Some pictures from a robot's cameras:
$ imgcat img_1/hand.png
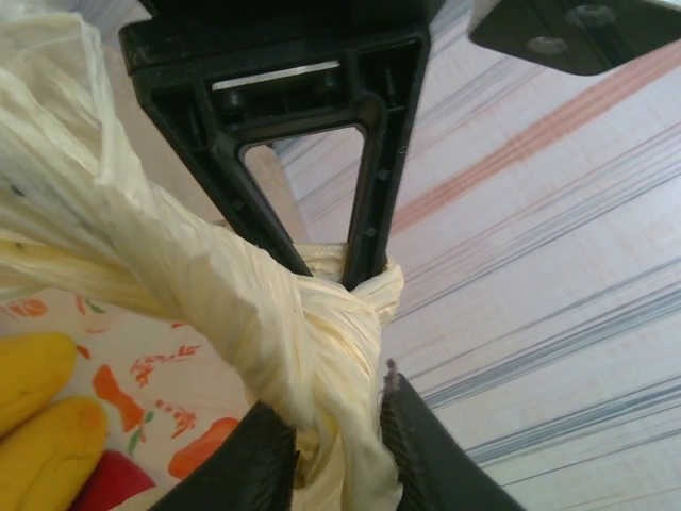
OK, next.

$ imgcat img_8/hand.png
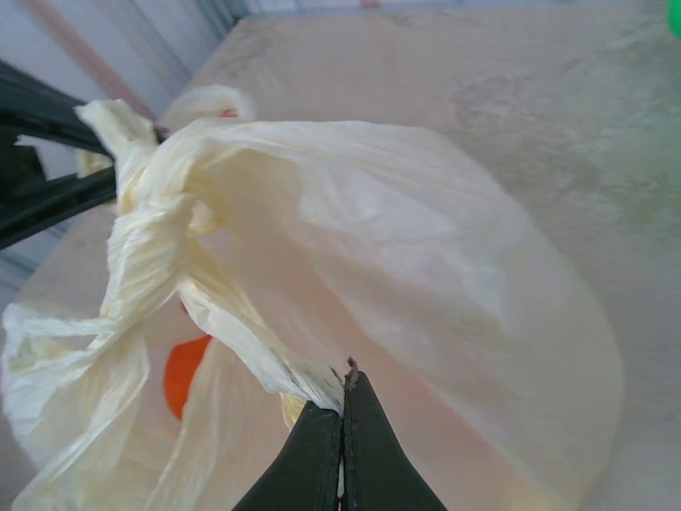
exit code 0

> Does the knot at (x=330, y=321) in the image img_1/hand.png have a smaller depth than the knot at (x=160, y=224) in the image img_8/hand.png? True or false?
True
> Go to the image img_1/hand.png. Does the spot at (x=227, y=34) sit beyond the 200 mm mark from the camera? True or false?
False
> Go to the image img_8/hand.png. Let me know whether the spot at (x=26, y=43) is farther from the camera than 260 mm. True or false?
True
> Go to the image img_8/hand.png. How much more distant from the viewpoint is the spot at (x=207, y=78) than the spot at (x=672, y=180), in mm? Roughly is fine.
349 mm
